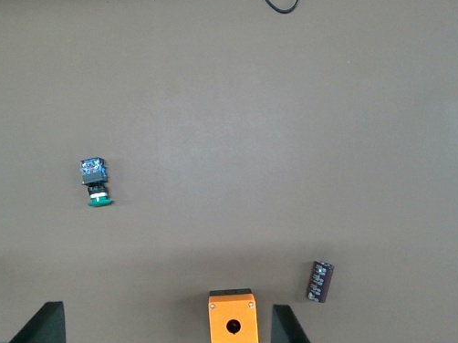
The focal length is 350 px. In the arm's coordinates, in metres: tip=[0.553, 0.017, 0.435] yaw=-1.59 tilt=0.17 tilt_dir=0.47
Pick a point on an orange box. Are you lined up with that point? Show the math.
Orange box: pixel (232, 306)
Going straight down, the gripper lands at: (206, 227)
Gap right in the picture ≈ 0.039 m
Gap up in the picture ≈ -0.116 m
Picture right, in the arm's axes = (cos(yaw), sin(yaw)) = (cos(-1.59), sin(-1.59)) = (-0.019, -1.000)
Picture up, in the arm's axes = (-sin(yaw), cos(yaw)) = (1.000, -0.019)
Move = gap right × picture right + gap up × picture up = 0.039 × (-0.019, -1.000) + (-0.116) × (1.000, -0.019) = (-0.117, -0.037) m
Target = tip + move = (0.553, 0.017) + (-0.117, -0.037) = (0.436, -0.020) m
Length of the move = √((-0.117)² + (-0.037)²) = 0.123 m
Lined up (within 0.02 m)? 0.123 ≥ 0.02, so no
